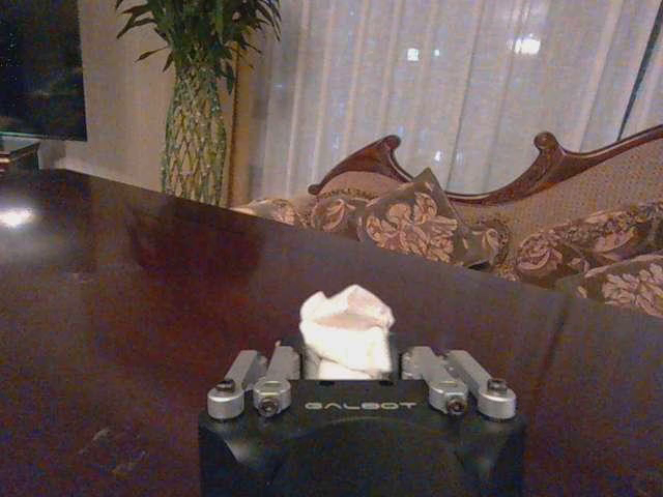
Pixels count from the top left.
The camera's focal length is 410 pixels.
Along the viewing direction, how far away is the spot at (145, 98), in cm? Looks like 261.2 centimeters.
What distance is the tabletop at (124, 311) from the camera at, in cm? Close to 24.8 centimeters.
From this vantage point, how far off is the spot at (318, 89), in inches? Maybe 95.2 inches.
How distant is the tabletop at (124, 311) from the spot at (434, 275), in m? About 0.252 meters, straight-line.
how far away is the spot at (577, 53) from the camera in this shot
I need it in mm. Around 1818 millimeters.
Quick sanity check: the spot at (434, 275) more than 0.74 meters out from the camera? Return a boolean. False
